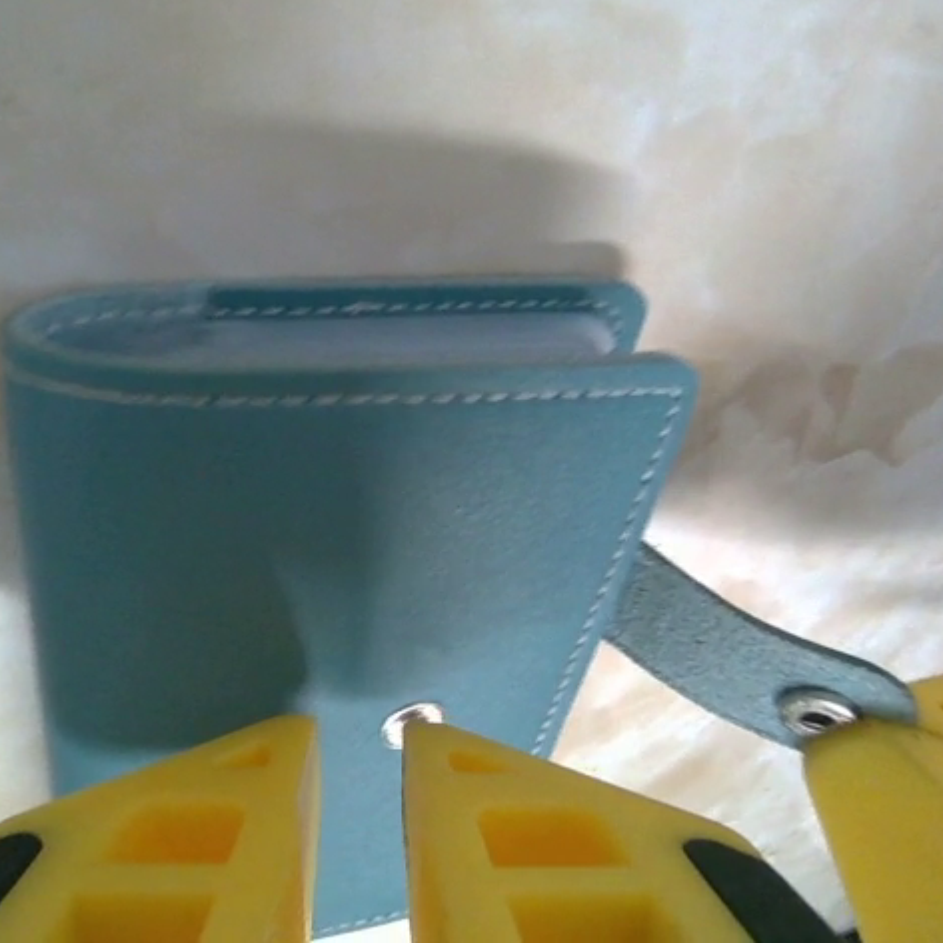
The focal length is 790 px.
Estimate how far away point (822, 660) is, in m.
0.112
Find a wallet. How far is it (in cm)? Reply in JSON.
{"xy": [354, 504], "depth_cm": 8.0}
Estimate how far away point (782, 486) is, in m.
0.153
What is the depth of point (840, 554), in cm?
17.9
